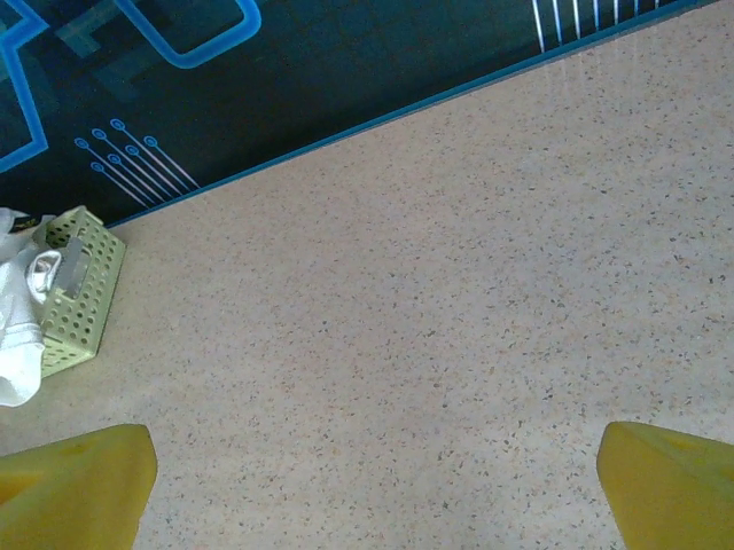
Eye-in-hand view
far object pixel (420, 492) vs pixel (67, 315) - pixel (67, 315)
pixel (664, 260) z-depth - 31.5 centimeters
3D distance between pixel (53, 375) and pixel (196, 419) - 28.9 centimeters
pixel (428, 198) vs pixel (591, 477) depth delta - 17.4 centimeters
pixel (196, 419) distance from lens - 43.6 centimeters
